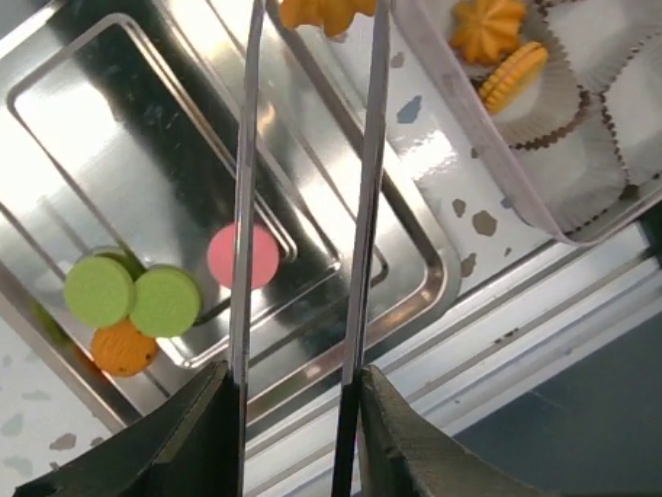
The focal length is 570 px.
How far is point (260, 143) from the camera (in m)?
0.343
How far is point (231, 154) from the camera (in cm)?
34.4
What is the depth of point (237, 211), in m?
0.328
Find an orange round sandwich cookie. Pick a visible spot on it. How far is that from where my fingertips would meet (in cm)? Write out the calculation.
Where the fingertips would meet: pixel (293, 373), depth ≈ 14.8 cm
Orange round sandwich cookie: pixel (122, 350), depth ≈ 36.6 cm
Forward = object depth - fingertip depth = 36.6 - 14.8 = 21.8 cm
Right of the fingertips ≈ -12.3 cm
Down from the fingertips ≈ 2.2 cm
Straight-line distance = √(forward² + right² + down²) = √(21.8² + (-12.3)² + 2.2²) = 25.1 cm
